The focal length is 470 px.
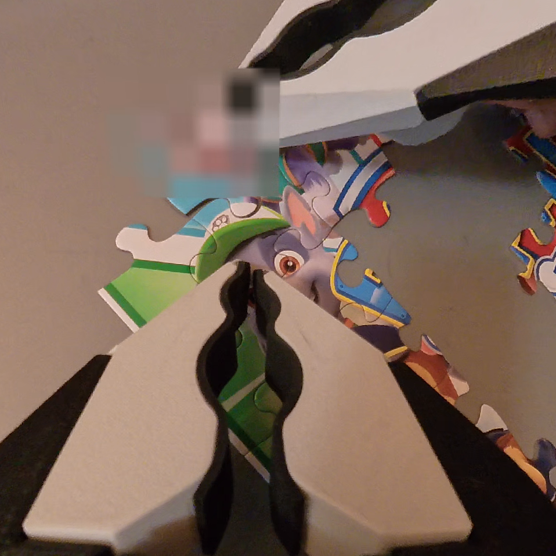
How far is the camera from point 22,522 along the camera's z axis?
0.199 ft

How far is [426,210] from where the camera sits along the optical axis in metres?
0.19

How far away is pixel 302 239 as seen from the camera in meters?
0.17

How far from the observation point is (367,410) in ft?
0.27

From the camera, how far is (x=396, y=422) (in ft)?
0.26

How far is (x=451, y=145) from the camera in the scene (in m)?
0.20
